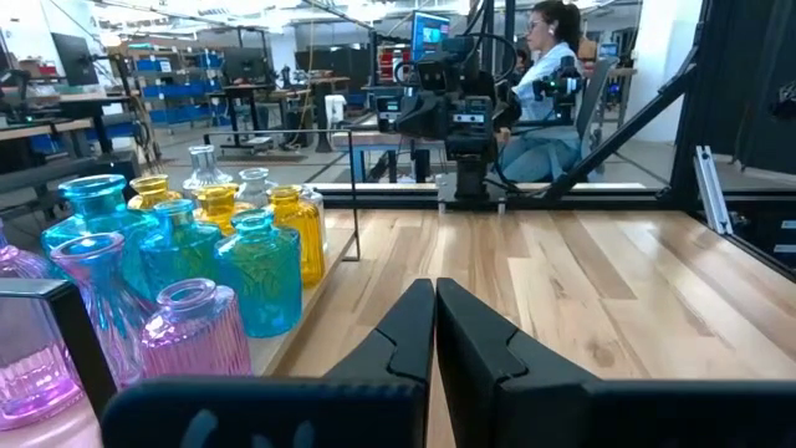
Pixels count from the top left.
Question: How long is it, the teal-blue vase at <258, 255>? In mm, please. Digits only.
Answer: 103

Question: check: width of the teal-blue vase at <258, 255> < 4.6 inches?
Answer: Yes.

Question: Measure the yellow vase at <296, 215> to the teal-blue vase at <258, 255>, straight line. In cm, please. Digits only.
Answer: 9.3

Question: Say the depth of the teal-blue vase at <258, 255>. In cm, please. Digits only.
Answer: 30.3

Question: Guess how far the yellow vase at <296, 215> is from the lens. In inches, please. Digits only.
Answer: 15.4

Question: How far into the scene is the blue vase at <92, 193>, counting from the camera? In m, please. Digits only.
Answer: 0.316

